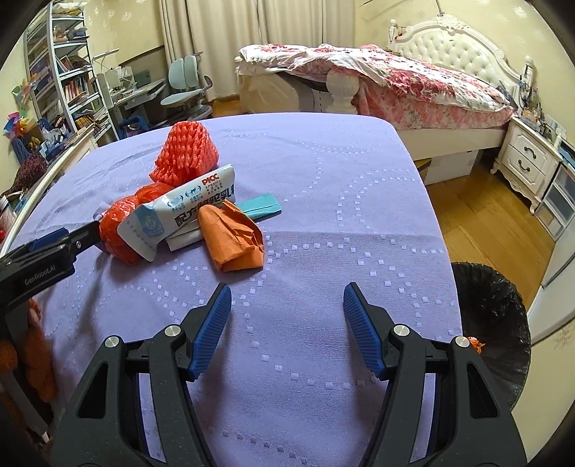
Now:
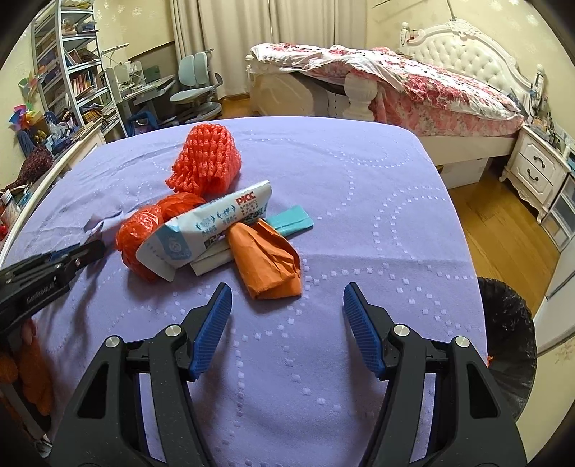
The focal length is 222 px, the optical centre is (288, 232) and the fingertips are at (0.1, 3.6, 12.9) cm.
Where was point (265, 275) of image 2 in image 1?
[227, 248]
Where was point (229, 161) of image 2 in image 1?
[203, 153]
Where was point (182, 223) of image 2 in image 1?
[156, 203]
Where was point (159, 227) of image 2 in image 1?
[136, 208]
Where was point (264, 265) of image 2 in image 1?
[227, 238]
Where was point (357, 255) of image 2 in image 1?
[318, 230]
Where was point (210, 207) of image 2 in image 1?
[180, 189]
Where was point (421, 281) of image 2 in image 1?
[383, 254]
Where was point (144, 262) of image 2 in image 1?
[128, 242]
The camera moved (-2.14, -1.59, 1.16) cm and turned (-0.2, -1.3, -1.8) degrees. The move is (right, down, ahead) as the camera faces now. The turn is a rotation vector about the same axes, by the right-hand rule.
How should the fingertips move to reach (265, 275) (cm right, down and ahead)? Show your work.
Same point in image 1: (227, 248)
Lens distortion: small
Corrected for the turn = (227, 248) rotated by (0.2, 1.3, 1.8) degrees = (232, 245)
Disparity in x = 232 - 265 = -33 px
Pixels from centre = 232 - 288 = -56 px
Depth = (focal length · move right - pixels from centre · move ahead) / disparity = (222 · (-2.14) - (-56) · 1.16) / (-33) = (-475.08 - (-64.96)) / (-33) = -410.12 / (-33) = 12.4 cm
Right of the camera = (x - centre x) · depth / focal length = (265 - 288) · 12.4 / 222 = -1.3 cm
Down from the camera = (y - centre y) · depth / focal length = (275 - 232) · 12.4 / 222 = 2.4 cm
Offset = (right, down, depth) - fingertips = (-1.3, 2.4, 12.4) - (0.1, 3.6, 12.9) = (-1.4, -1.2, -0.5) cm
Would the fingertips close on that exact spot? maybe
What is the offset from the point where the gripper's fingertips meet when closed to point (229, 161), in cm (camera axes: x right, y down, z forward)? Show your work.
Same point in image 1: (203, 153)
Lens distortion: too large to triangulate
Depth ≈ 17.5 cm
Right of the camera ≈ -5.0 cm
Down from the camera ≈ -6.0 cm
Offset = (right, down, depth) - fingertips = (-5.0, -6.0, 17.5) - (0.1, 3.6, 12.9) = (-5.1, -9.6, 4.6) cm
Would the fingertips close on that exact spot? no
